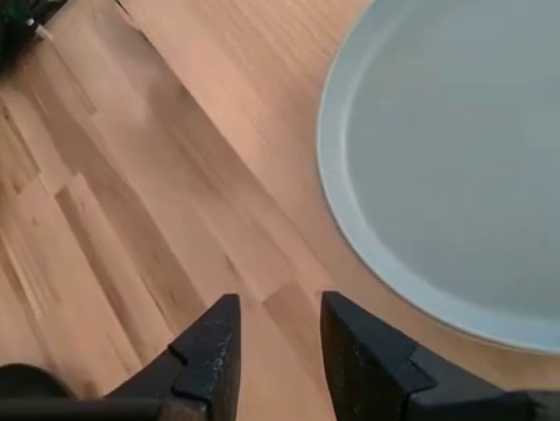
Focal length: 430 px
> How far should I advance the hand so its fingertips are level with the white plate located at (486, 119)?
105 millimeters.
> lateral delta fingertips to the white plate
Right: 101 millimeters.
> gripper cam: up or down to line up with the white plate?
Up.
